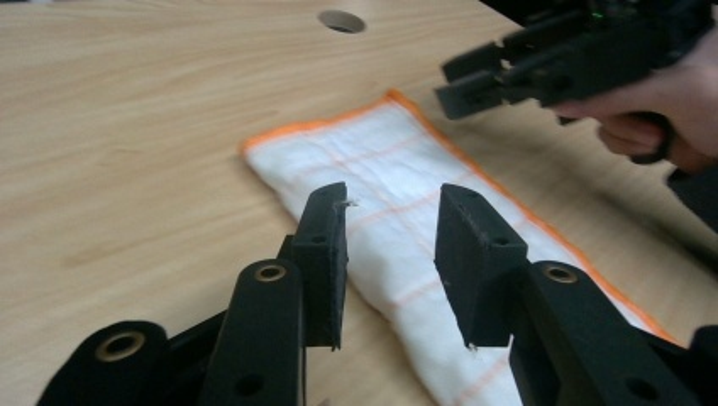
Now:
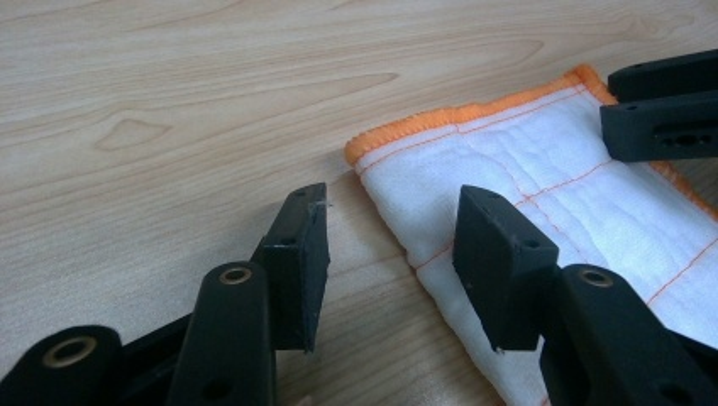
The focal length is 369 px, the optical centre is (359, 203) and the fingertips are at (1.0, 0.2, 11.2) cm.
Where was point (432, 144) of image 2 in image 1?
[290, 144]
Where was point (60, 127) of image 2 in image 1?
[76, 156]
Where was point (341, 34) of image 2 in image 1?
[241, 92]
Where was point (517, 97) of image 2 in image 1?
[349, 112]
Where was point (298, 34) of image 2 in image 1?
[214, 95]
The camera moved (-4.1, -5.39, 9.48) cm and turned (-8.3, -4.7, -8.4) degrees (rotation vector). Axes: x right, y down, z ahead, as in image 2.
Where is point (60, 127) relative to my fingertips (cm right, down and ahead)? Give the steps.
In image 1: (76, 156)
Lens distortion: small
Without the rotation = (76, 156) rotated by (8.3, 4.7, 8.4) degrees = (125, 66)
Disparity in x = 125 - 60 = 65 px
Pixels from centre = 125 - 359 = -234 px
Depth = (focal length · move right - pixels from centre · move ahead) / disparity = (369 · (-4.1) - (-234) · 9.48) / 65 = (-1512.9 - (-2218.32)) / 65 = 705.42 / 65 = 10.9 cm
Right of the camera = (x - centre x) · depth / focal length = (60 - 359) · 10.9 / 369 = -8.8 cm
Down from the camera = (y - centre y) · depth / focal length = (127 - 203) · 10.9 / 369 = -2.2 cm
From the fingertips = (right, down, depth) - fingertips = (-8.8, -2.2, 10.9) - (1.0, 0.2, 11.2) = (-9.8, -2.4, -0.3) cm
Between the fingers? no
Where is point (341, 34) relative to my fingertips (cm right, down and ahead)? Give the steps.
In image 1: (241, 92)
Lens distortion: small
Without the rotation = (241, 92) rotated by (8.3, 4.7, 8.4) degrees = (290, 19)
Disparity in x = 290 - 341 = -51 px
Pixels from centre = 290 - 359 = -69 px
Depth = (focal length · move right - pixels from centre · move ahead) / disparity = (369 · (-4.1) - (-69) · 9.48) / (-51) = (-1512.9 - (-654.12)) / (-51) = -858.78 / (-51) = 16.8 cm
Right of the camera = (x - centre x) · depth / focal length = (341 - 359) · 16.8 / 369 = -0.8 cm
Down from the camera = (y - centre y) · depth / focal length = (34 - 203) · 16.8 / 369 = -7.7 cm
From the fingertips = (right, down, depth) - fingertips = (-0.8, -7.7, 16.8) - (1.0, 0.2, 11.2) = (-1.8, -7.9, 5.6) cm
Between the fingers? no
